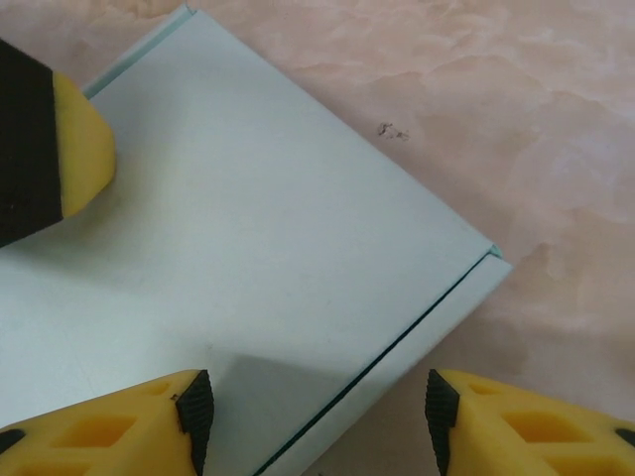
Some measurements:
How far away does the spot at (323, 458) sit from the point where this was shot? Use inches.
4.9

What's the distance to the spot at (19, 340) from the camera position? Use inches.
4.6

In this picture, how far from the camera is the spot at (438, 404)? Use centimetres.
8.6

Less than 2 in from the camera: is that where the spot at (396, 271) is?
no

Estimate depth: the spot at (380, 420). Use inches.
4.9

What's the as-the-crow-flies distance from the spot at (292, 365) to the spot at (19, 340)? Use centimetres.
8.5

